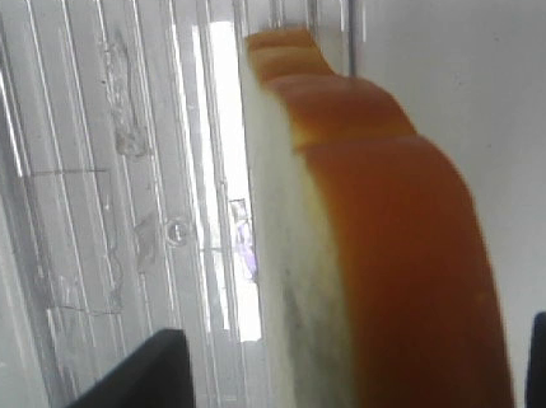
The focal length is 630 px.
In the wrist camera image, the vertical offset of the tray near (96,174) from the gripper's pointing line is 0.4 centimeters up.
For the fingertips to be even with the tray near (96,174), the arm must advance 10.5 centimeters.
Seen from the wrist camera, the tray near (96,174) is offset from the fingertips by 8.3 centimeters to the left.
